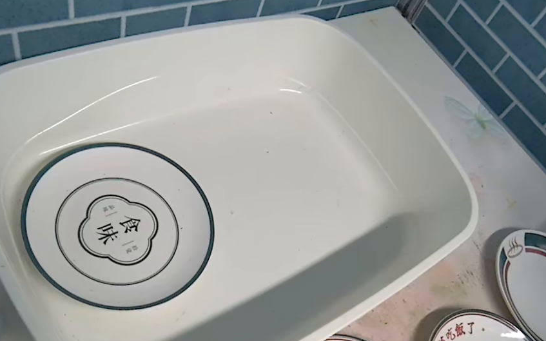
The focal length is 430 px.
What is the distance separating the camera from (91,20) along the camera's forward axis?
1.720 ft

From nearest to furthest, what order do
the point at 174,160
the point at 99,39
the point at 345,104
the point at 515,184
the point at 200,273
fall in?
1. the point at 200,273
2. the point at 174,160
3. the point at 99,39
4. the point at 345,104
5. the point at 515,184

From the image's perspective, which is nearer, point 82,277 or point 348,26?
point 82,277

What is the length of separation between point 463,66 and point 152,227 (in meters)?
0.70

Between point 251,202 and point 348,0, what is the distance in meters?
0.45

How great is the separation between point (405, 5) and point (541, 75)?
26.8cm

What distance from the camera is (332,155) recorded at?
0.59m

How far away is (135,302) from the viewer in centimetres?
37.3

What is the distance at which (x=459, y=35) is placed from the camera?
0.89 metres

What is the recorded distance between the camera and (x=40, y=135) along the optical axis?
16.79 inches

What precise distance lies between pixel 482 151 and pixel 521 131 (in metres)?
0.17

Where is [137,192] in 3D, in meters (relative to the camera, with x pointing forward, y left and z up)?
(0.448, 0.143, -0.024)

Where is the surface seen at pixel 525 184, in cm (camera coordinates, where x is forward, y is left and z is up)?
(71.1, -38.2, -3.0)

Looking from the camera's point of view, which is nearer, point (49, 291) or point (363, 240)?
point (49, 291)

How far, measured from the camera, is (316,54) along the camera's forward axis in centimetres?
60.7

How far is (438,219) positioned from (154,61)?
35.2 centimetres

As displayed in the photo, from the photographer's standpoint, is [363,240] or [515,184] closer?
[363,240]

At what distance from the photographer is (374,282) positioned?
0.47 meters

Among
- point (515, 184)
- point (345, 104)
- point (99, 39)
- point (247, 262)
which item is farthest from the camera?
point (515, 184)

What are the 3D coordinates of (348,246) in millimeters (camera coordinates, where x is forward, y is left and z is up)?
(509, -86, -87)

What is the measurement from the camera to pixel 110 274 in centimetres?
38.4

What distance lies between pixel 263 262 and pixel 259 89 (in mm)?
233

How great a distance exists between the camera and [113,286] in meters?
0.38
